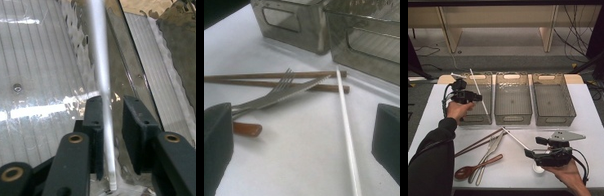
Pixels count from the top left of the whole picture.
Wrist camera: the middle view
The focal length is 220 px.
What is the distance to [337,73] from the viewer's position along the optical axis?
11.01 inches

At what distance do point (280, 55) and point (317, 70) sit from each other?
77 millimetres

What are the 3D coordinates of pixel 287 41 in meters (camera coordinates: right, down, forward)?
(-0.024, -0.093, 0.362)

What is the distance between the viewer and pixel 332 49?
292 mm

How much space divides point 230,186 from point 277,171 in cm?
4.9

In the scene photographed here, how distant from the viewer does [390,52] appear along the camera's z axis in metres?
0.29

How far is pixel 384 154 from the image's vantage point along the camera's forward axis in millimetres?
95

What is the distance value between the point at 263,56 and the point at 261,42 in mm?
48

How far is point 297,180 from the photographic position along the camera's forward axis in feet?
0.66

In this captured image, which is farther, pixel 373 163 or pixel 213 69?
pixel 213 69

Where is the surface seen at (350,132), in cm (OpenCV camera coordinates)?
(4.8, 3.5, 22.6)

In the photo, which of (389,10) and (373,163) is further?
(389,10)

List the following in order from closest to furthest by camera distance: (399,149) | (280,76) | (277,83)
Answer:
1. (399,149)
2. (277,83)
3. (280,76)

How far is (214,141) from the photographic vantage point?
76mm

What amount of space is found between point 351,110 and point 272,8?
197mm

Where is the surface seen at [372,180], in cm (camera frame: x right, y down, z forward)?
(5.9, 7.0, 18.9)

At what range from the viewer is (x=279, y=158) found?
22.0 centimetres

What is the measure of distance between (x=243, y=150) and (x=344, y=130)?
110 millimetres

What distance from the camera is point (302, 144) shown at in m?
0.23

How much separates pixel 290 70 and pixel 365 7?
0.14 metres

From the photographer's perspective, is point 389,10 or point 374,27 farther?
point 389,10

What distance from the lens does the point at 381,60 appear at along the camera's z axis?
0.25 meters

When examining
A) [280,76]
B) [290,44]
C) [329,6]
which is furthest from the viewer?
[290,44]
